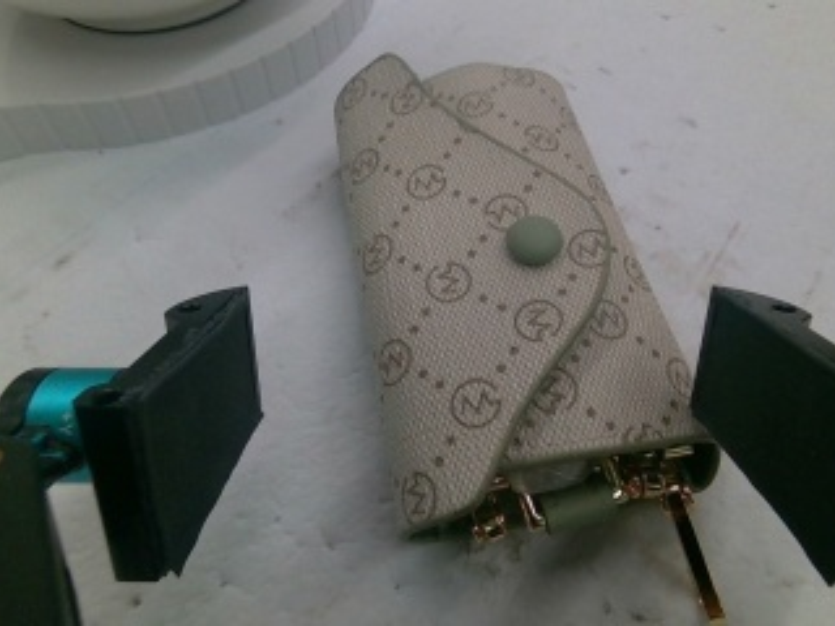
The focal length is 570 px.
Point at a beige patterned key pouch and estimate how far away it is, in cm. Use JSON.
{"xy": [541, 429], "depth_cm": 9.3}
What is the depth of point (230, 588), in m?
0.10
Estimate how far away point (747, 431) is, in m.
0.08
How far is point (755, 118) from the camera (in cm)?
17.5
